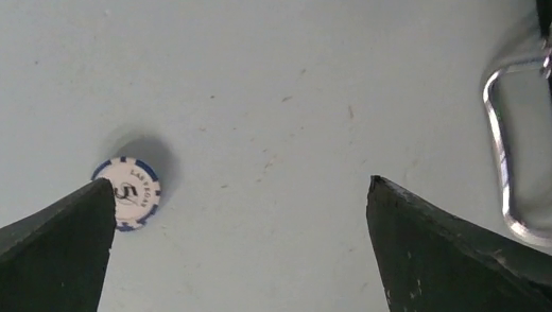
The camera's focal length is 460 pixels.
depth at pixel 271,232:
27.9 centimetres
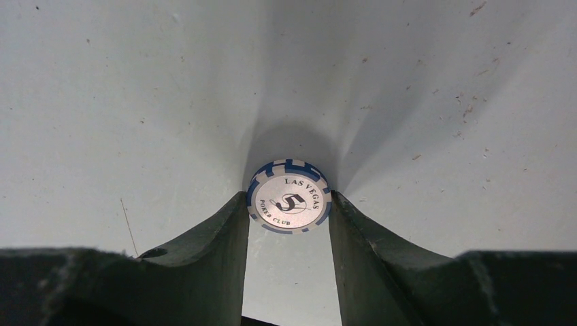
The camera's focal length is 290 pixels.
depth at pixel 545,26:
10.7 centimetres
